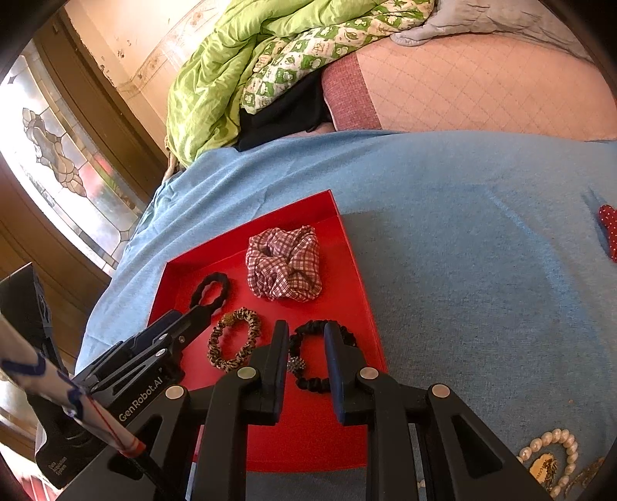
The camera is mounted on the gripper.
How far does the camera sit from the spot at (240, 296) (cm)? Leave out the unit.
23.8
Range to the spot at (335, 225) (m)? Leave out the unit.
0.246
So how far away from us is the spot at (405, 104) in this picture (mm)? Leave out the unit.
316
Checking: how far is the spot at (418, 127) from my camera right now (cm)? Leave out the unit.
33.6
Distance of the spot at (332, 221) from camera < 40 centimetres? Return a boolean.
True
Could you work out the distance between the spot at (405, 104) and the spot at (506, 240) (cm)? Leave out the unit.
30.8
